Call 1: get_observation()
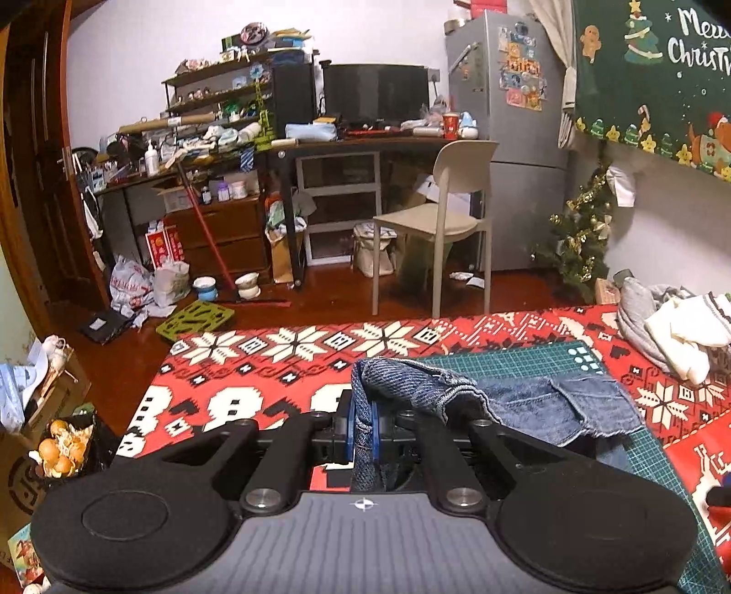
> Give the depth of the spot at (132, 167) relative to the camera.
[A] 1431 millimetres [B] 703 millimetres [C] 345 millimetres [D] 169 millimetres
A
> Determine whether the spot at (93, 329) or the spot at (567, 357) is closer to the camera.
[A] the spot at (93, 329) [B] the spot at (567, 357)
B
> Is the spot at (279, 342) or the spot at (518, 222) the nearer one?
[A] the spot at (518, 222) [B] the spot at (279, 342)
B
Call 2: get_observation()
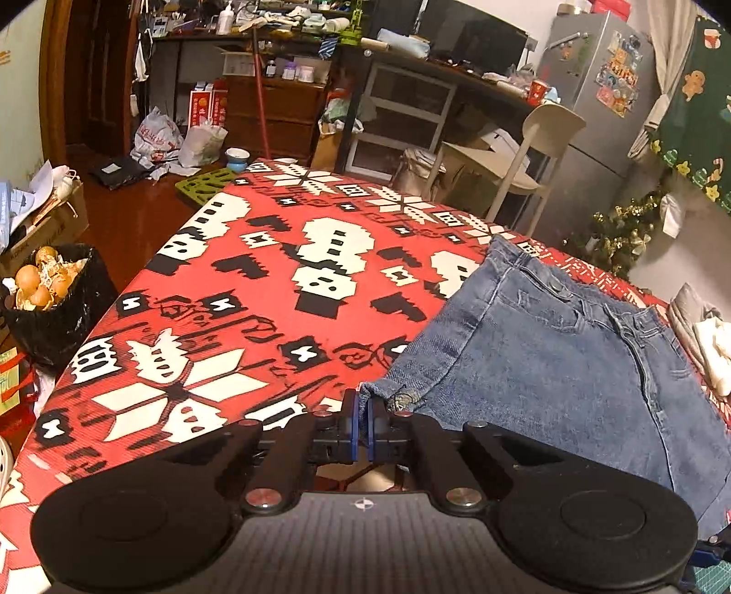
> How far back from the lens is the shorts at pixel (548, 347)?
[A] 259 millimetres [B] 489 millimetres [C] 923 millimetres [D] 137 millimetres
A
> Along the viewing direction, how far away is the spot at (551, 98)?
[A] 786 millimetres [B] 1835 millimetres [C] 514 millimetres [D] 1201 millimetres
D
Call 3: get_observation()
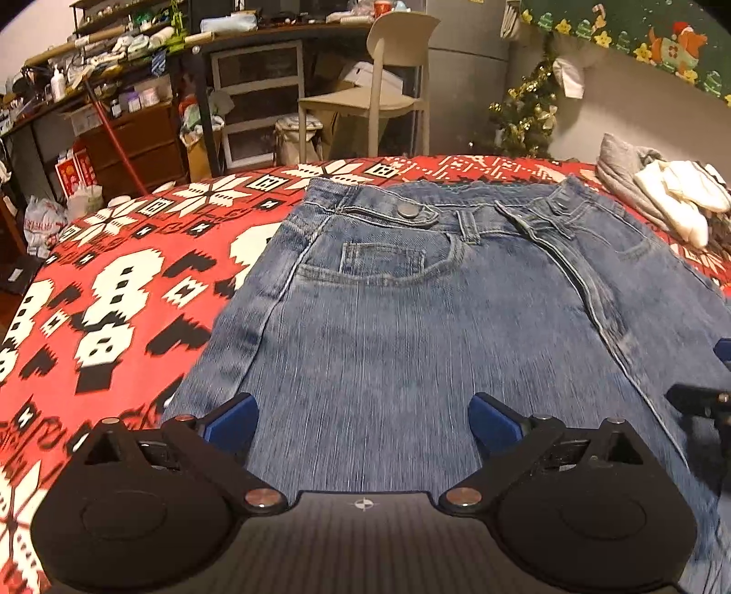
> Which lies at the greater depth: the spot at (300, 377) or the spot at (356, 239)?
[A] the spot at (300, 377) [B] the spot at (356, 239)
B
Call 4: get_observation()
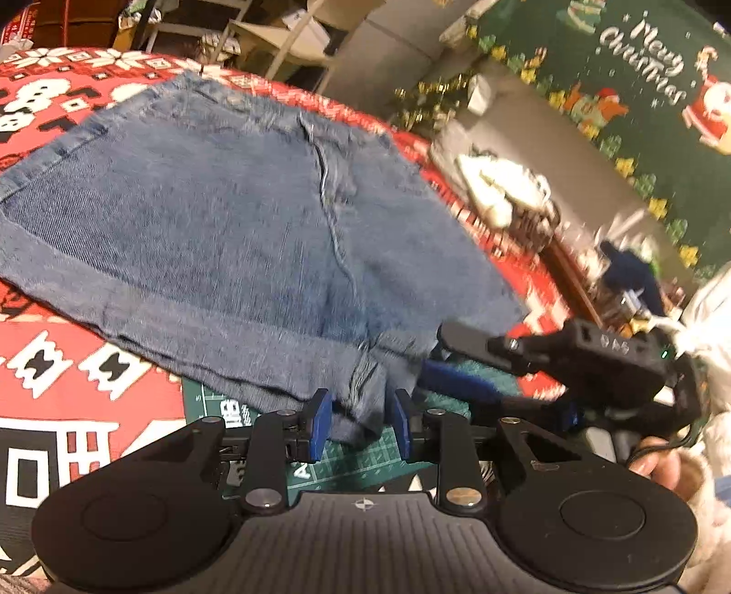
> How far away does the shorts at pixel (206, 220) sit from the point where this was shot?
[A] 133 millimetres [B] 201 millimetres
B
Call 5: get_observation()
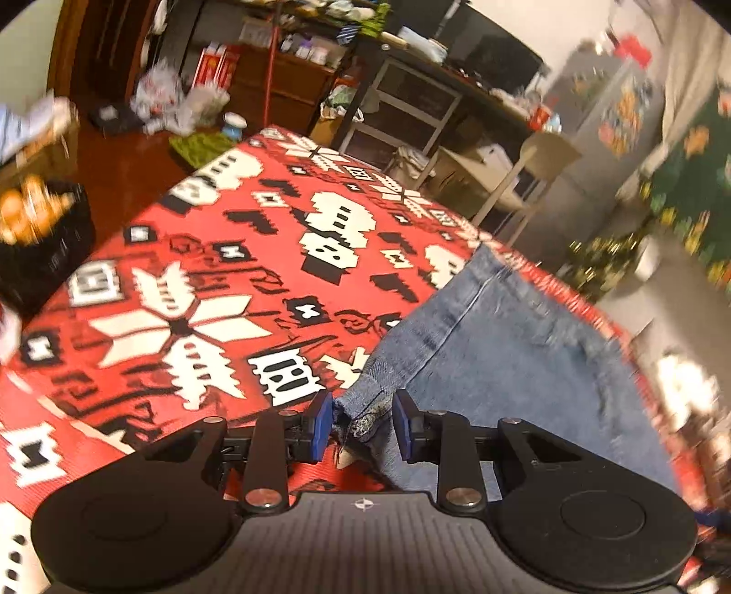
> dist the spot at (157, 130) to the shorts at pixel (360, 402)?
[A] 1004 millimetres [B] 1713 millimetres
B
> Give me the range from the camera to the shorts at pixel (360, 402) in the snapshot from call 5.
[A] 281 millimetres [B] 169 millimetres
B
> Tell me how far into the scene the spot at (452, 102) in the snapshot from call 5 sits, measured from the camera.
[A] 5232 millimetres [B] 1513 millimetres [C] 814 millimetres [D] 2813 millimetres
B
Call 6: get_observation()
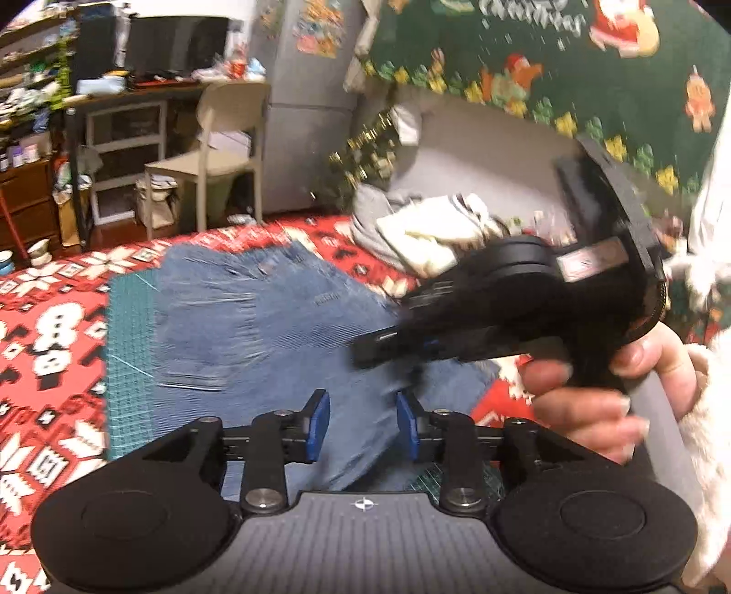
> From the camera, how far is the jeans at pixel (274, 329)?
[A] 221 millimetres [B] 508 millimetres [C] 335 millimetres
C
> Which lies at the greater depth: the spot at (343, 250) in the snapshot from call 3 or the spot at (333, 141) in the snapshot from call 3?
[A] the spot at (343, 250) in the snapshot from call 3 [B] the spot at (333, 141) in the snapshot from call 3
B
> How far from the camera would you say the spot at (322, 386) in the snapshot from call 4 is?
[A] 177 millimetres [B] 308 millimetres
A
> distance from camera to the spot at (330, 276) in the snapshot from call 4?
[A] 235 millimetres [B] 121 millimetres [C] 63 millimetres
A
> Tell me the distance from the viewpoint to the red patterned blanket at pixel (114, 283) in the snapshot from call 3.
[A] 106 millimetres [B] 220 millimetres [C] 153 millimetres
B
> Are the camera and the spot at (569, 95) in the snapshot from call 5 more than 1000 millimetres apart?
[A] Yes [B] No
A
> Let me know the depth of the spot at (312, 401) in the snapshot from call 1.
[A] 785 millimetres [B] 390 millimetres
B
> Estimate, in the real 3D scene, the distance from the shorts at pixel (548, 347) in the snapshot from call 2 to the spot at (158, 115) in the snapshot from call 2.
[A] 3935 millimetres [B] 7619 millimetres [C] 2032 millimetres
C
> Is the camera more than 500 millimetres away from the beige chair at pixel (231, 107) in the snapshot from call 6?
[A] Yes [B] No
A
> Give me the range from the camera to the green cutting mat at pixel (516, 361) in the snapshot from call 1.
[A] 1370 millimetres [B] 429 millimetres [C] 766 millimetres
B
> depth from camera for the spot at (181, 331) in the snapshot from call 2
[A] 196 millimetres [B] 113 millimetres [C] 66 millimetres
A
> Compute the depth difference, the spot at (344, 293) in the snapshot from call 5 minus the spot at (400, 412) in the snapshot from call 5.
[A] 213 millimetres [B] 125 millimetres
B
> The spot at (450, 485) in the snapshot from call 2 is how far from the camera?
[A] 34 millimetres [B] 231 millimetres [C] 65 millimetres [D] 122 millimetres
C
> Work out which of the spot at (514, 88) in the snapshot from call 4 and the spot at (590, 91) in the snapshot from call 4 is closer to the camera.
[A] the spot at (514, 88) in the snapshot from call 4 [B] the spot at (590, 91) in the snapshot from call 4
B
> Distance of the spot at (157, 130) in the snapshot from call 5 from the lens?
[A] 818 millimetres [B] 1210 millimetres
B
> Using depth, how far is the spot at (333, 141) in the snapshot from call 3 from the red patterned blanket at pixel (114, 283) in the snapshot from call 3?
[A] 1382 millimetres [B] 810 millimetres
A
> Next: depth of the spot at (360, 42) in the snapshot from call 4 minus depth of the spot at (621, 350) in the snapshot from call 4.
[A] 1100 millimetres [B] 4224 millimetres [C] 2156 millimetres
A
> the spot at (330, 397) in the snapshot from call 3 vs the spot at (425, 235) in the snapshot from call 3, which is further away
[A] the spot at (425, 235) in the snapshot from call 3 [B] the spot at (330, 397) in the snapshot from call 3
A
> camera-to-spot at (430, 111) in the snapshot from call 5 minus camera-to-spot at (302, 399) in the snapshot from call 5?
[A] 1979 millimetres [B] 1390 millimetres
B
